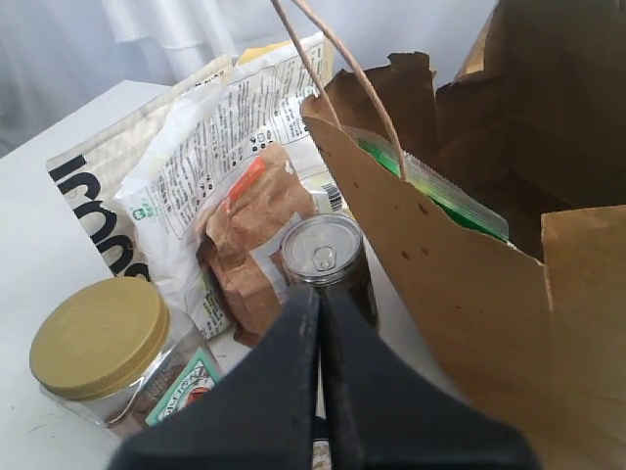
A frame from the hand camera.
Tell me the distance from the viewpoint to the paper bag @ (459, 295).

289 millimeters

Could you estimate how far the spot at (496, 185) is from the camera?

502 millimeters

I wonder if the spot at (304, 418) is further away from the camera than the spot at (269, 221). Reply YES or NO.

NO

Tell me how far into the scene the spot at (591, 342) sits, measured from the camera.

243 millimeters

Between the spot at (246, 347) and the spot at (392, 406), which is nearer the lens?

the spot at (392, 406)

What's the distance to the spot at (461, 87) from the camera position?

394 millimeters

